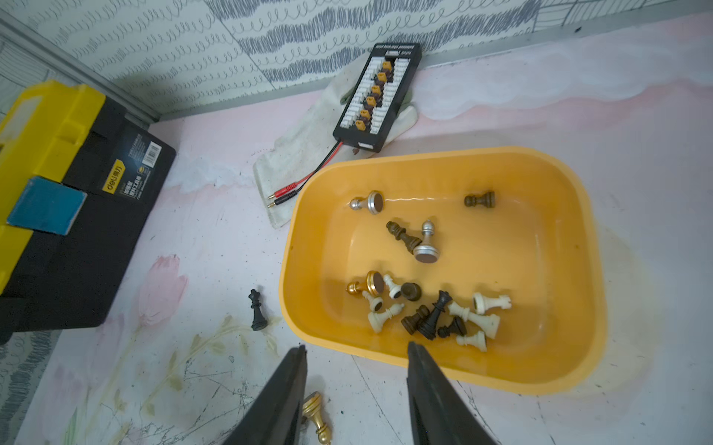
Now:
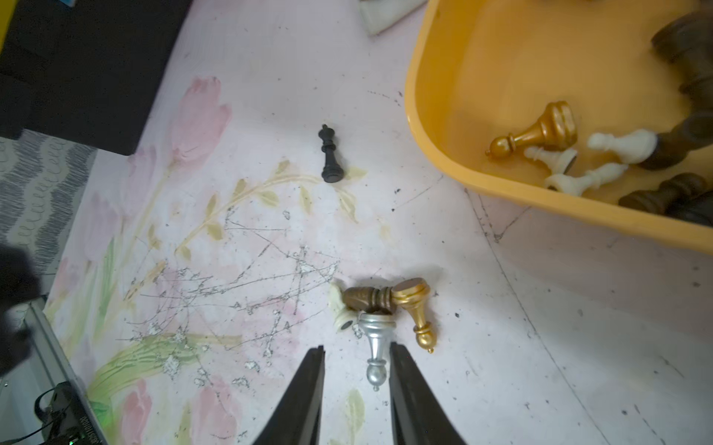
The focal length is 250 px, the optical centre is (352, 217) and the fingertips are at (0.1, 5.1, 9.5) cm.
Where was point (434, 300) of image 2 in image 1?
[328, 405]
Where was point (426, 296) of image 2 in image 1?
[321, 403]
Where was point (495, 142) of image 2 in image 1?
[349, 285]
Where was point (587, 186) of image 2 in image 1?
[384, 319]
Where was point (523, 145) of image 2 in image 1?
[361, 290]
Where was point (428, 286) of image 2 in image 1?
[320, 397]
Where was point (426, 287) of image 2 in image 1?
[317, 398]
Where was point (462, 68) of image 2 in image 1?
[324, 250]
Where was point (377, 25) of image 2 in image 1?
[278, 222]
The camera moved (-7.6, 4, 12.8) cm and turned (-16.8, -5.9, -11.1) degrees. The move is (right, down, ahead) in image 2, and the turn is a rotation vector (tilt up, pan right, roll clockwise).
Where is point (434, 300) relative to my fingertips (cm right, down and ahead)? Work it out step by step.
Match in image 1: (328, 405)
Lens distortion: small
Corrected for the turn = (328, 405) rotated by (16.8, 5.9, 11.1) degrees = (332, 304)
Parallax in x = 332 - 434 = -102 px
Pixels from centre = 332 - 352 = -20 px
Depth = (focal length · move right - pixels from centre · move ahead) / parallax = (250 · (-7.6) - (-20) · 12.8) / (-102) = (-1900 - (-256)) / (-102) = -1644 / (-102) = 16.1 cm
Right of the camera ≈ 5.3 cm
Down from the camera ≈ 5.0 cm
Offset = (right, down, depth) - fingertips = (5.3, 5.0, 16.1) - (0.1, 5.1, 9.5) = (5.2, -0.1, 6.6) cm
Between the fingers? no
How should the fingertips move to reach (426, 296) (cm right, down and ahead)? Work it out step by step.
Match in image 1: (321, 403)
Lens distortion: small
Corrected for the turn = (321, 403) rotated by (16.8, 5.9, 11.1) degrees = (326, 301)
Parallax in x = 326 - 426 = -100 px
Pixels from centre = 326 - 352 = -26 px
Depth = (focal length · move right - pixels from centre · move ahead) / parallax = (250 · (-7.6) - (-26) · 12.8) / (-100) = (-1900 - (-332.8)) / (-100) = -1567.2 / (-100) = 15.7 cm
Right of the camera ≈ 4.6 cm
Down from the camera ≈ 4.6 cm
Offset = (right, down, depth) - fingertips = (4.6, 4.6, 15.7) - (0.1, 5.1, 9.5) = (4.5, -0.5, 6.2) cm
Between the fingers? no
